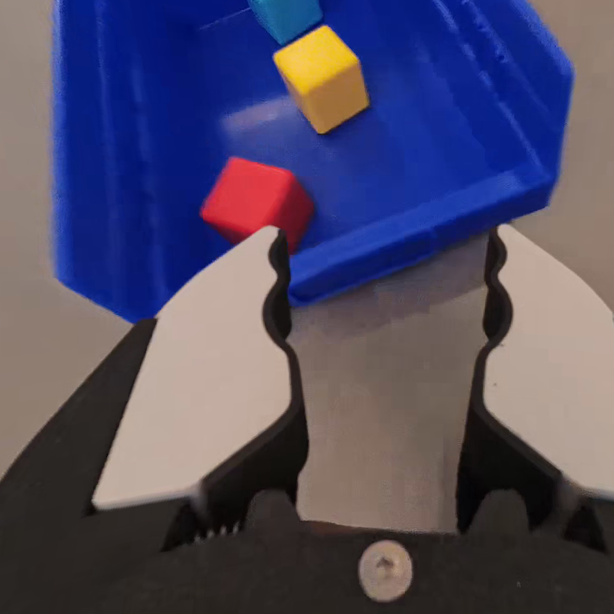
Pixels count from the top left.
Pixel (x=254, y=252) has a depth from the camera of 5 in.
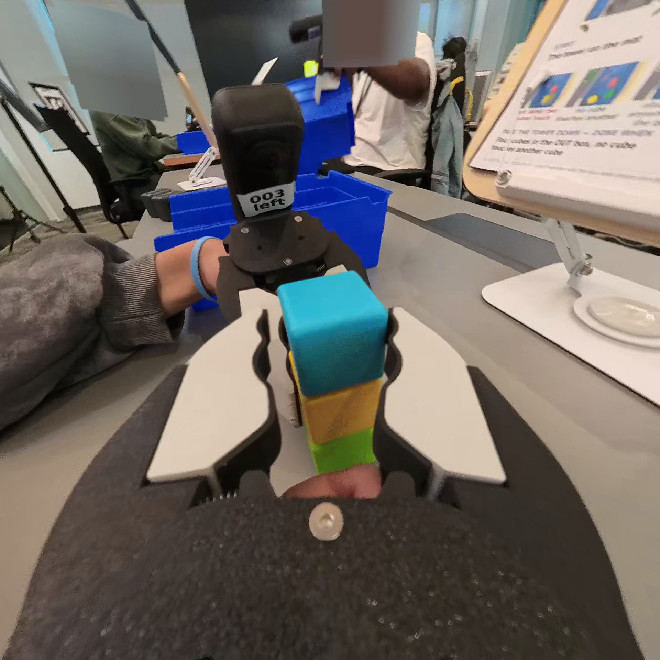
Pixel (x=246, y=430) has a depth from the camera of 3 in.
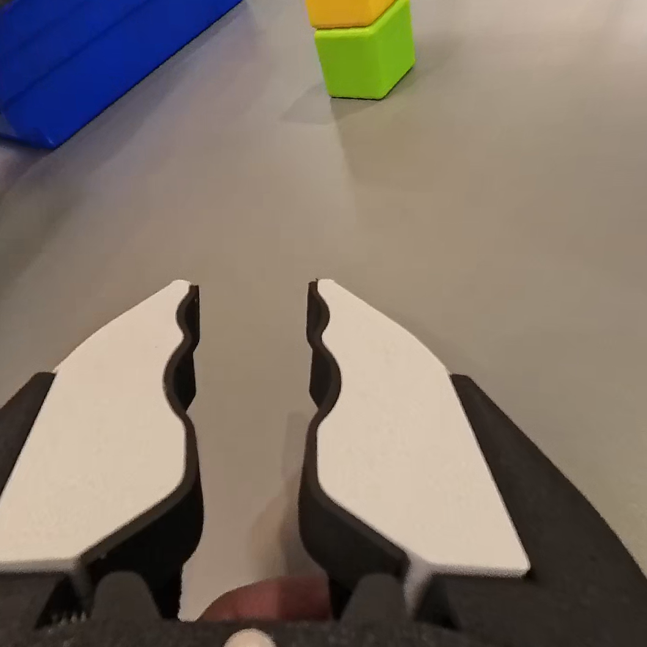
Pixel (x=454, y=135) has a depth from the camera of 10 in.
